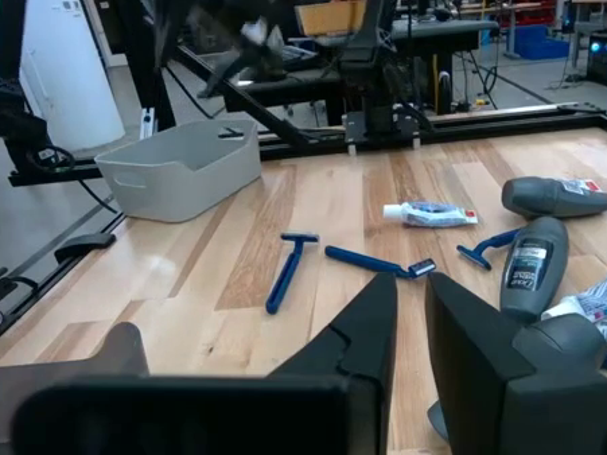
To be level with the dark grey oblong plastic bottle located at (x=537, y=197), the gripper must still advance 33.3 centimeters.
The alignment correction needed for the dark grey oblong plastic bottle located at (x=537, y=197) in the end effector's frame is 16.2 centimeters to the right and 8.5 centimeters down.
